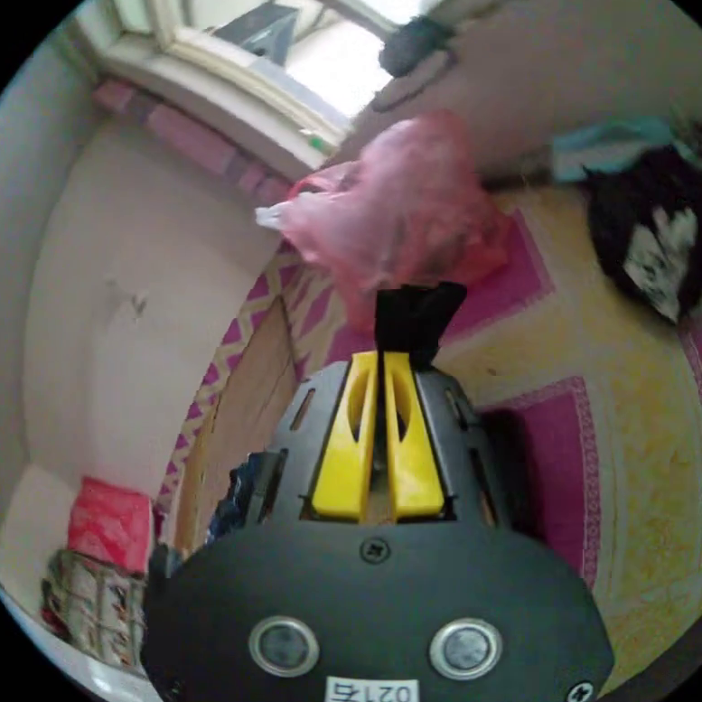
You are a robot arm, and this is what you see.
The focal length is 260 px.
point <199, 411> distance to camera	237.8 cm.
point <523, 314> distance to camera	32.2 cm.
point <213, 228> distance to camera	187.4 cm.
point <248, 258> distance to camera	205.0 cm.
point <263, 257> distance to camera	208.3 cm.
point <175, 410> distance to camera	231.2 cm.
